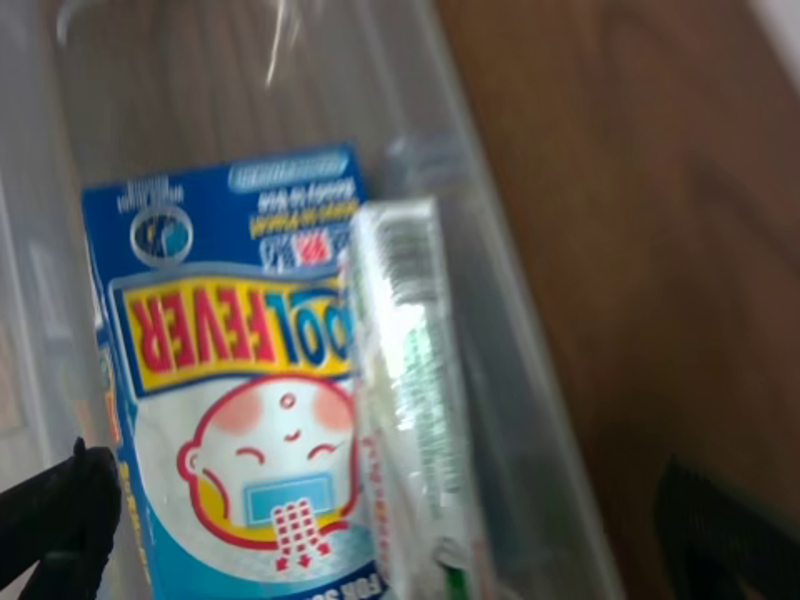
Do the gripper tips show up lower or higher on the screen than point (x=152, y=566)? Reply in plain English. The gripper tips are higher in the image.
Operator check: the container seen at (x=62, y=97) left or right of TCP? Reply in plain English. Confirmed: left.
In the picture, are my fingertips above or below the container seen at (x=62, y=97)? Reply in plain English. In the picture, the fingertips are below the container seen at (x=62, y=97).
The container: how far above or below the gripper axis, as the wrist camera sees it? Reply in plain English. About 54 mm up.
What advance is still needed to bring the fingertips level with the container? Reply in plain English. 164 mm forward.
